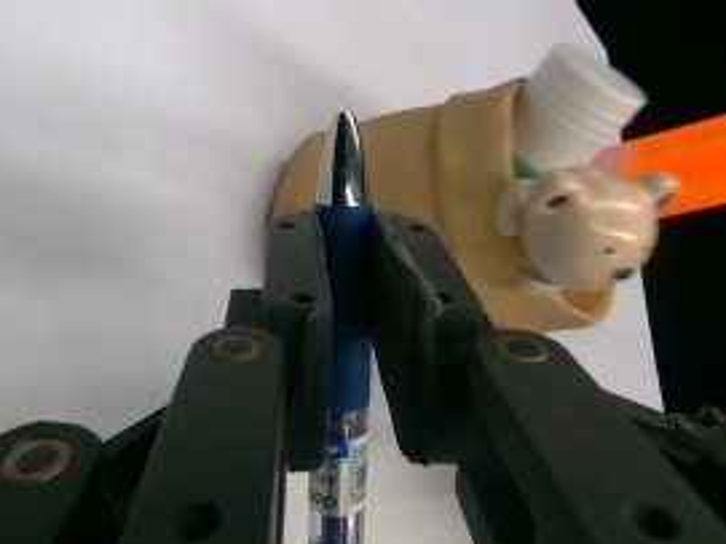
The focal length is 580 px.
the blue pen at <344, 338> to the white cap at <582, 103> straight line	86 mm
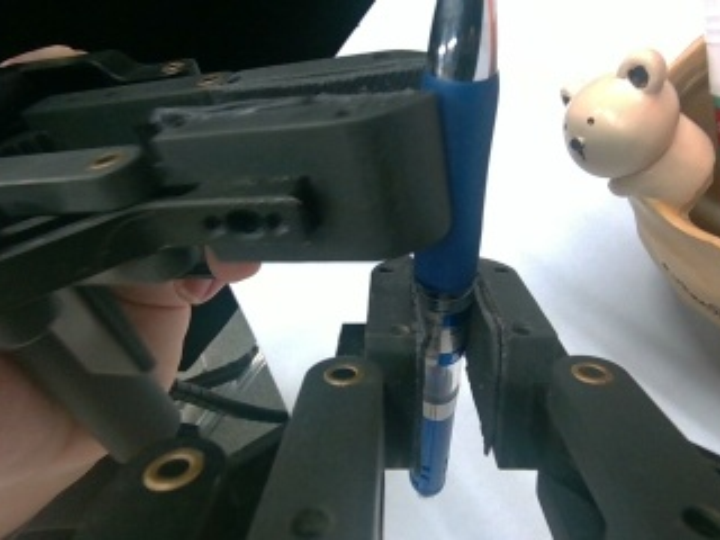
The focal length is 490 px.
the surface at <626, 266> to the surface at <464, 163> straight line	156 mm
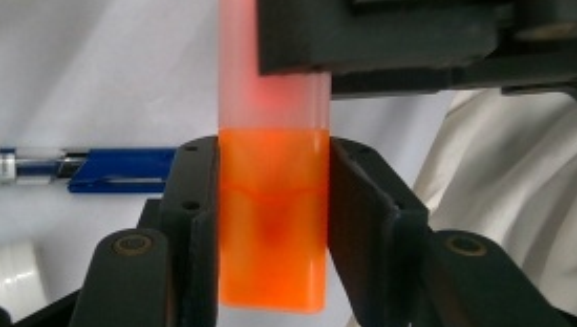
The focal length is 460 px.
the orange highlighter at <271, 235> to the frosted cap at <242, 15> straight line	44 mm
